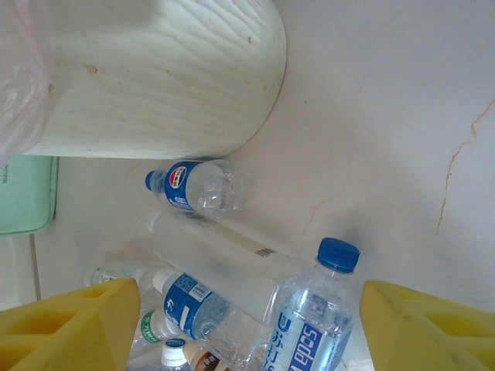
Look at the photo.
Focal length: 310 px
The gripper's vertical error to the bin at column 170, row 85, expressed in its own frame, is 39 mm up.
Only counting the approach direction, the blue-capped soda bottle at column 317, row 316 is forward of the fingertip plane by 101 mm.
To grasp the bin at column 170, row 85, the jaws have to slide left.
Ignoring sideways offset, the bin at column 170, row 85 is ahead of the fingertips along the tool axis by 155 mm.
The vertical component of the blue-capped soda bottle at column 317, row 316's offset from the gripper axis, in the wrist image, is 131 mm down.
